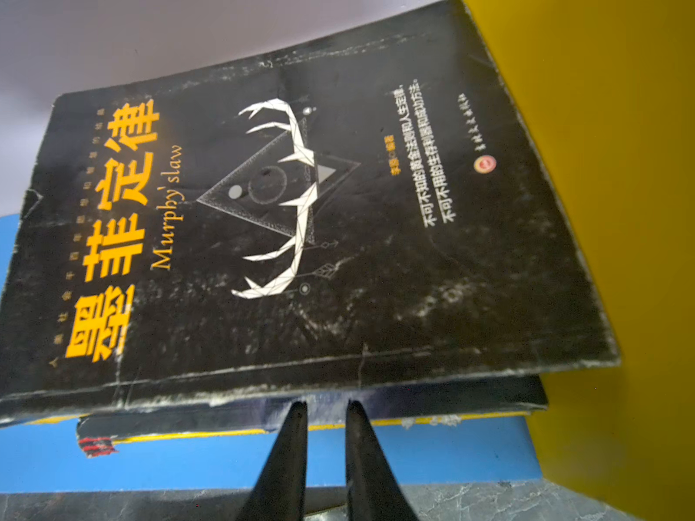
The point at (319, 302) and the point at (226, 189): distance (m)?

0.060

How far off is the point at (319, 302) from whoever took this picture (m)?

0.095

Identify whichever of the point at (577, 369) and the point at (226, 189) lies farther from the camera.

point at (226, 189)

